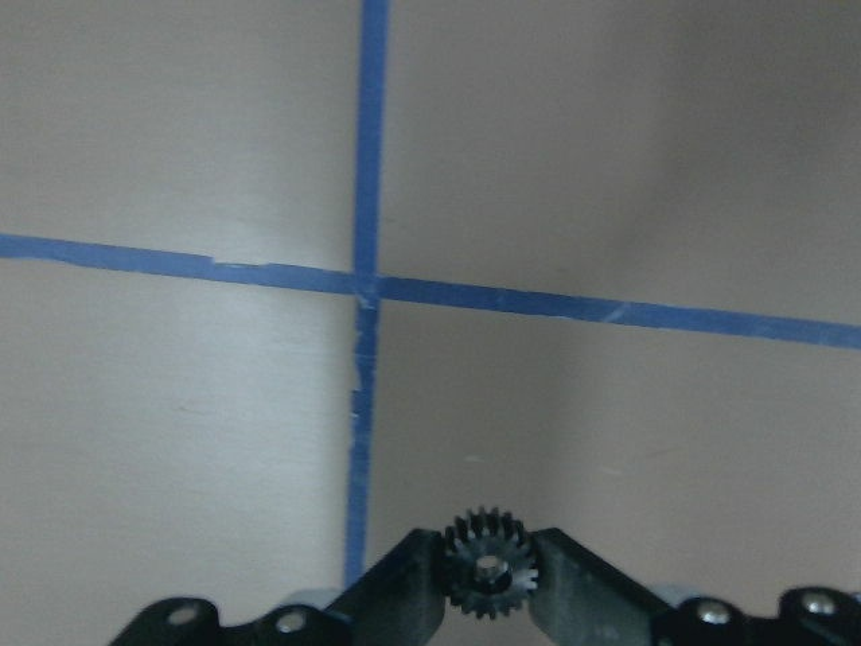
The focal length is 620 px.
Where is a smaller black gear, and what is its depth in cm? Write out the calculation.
Pixel: (491, 572)
Endpoints: (447, 566), (534, 559)
Size in pixels = sqrt((534 - 447)**2 + (566 - 559)**2) = 87 px
Physical size ~ 1.9 cm
Depth = focal length * physical size / size in pixels = 620 * 1.9 / 87 = 13.5 cm
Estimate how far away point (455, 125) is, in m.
0.25
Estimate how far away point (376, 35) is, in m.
0.24
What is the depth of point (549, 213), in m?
0.26
